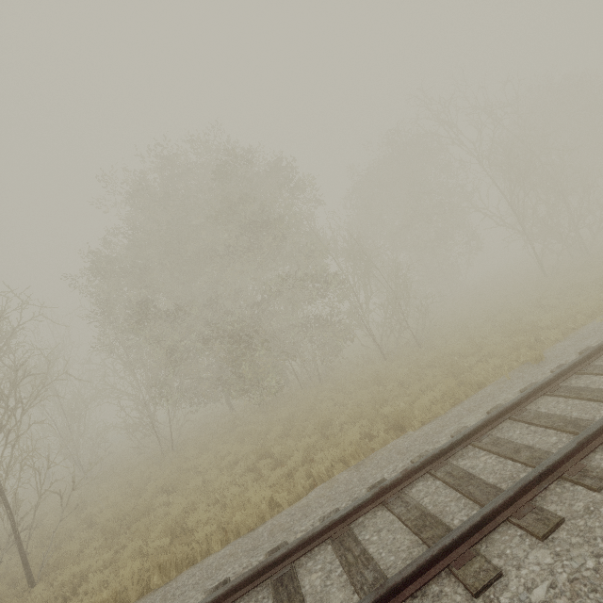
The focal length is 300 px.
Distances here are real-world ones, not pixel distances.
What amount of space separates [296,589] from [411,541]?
1.64 metres

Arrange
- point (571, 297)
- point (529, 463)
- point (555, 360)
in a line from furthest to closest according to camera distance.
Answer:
point (571, 297) → point (555, 360) → point (529, 463)

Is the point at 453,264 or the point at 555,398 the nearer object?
the point at 555,398

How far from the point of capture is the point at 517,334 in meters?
10.4

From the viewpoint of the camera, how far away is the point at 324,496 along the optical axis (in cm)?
611

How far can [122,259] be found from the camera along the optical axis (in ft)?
56.1

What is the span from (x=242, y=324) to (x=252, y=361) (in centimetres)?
209

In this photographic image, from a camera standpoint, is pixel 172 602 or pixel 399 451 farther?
pixel 399 451

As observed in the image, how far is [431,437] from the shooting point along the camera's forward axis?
21.5 feet

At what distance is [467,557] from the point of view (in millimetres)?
3416

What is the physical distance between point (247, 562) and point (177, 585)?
1.56 metres

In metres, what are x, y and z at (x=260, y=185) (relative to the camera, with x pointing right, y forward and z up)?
(-2.43, 17.88, 6.90)

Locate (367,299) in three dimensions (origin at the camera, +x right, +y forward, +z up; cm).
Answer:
(383, 1739, 14)

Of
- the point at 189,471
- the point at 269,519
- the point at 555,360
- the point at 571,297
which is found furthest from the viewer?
the point at 571,297

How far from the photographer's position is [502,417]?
573cm

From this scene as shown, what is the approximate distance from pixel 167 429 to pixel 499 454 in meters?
24.0

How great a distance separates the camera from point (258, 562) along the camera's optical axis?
15.9 ft

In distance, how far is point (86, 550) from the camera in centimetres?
846

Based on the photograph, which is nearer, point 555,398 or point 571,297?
point 555,398

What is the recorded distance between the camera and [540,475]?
154 inches

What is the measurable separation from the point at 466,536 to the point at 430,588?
0.71 metres
